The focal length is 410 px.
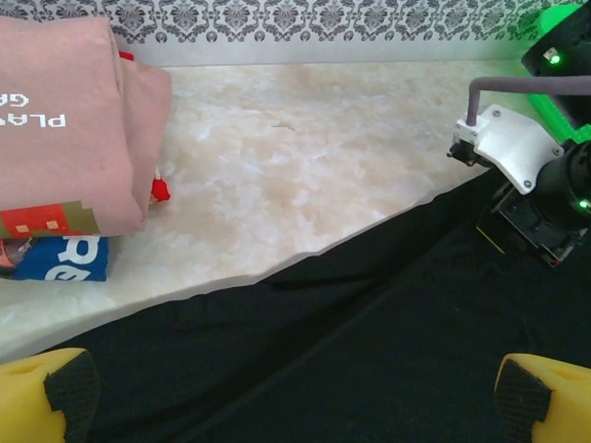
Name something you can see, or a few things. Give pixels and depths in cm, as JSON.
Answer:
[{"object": "folded dusty-pink t-shirt", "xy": [43, 129], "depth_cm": 31.6}]

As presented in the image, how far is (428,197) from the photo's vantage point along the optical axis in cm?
46.7

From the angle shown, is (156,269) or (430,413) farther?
(156,269)

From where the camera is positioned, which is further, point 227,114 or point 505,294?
point 227,114

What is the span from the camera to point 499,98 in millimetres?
579

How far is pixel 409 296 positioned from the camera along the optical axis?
1.284 feet

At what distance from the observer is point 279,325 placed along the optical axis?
0.36 m

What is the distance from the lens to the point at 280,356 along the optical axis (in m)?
0.34

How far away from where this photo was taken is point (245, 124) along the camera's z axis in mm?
484

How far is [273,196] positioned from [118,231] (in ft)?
0.54

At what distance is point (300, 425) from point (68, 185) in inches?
10.28

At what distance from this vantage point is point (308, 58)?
553 mm

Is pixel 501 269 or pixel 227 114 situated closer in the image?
pixel 501 269

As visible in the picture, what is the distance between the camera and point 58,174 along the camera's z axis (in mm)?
305

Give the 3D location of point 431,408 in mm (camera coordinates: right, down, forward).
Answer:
(116, 160, 342)

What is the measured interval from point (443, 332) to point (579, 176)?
182 mm

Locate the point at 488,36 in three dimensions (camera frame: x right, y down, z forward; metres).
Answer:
(0.282, -0.270, 0.588)

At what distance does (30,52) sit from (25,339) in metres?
0.24
